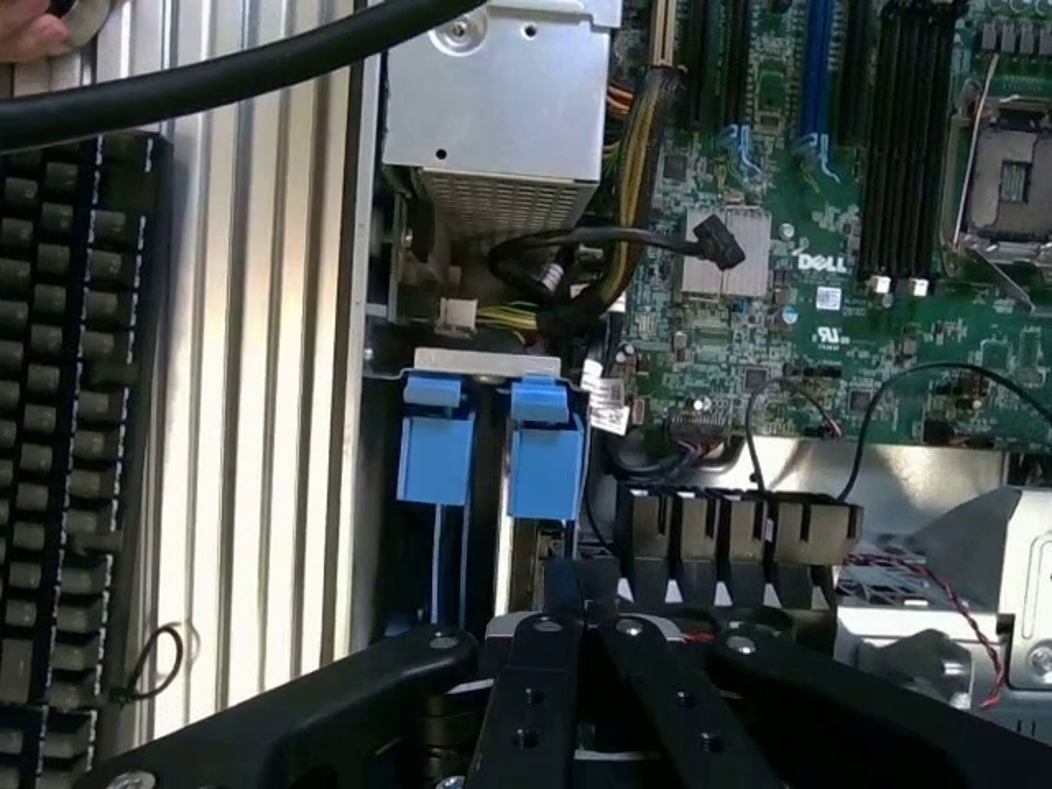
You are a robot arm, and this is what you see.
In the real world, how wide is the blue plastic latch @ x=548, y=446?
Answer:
My estimate is 2.2 centimetres.
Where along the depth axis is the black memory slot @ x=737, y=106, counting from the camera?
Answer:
Close to 32.3 centimetres.
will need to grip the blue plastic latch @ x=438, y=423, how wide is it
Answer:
Just about 2.1 centimetres.
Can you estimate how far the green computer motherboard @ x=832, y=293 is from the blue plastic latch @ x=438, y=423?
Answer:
Straight line: 24.7 centimetres.
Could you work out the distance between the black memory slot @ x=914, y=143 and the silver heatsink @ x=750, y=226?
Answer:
Best guess: 10.0 centimetres.
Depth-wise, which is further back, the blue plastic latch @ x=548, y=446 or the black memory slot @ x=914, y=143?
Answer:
The black memory slot, I'd say.
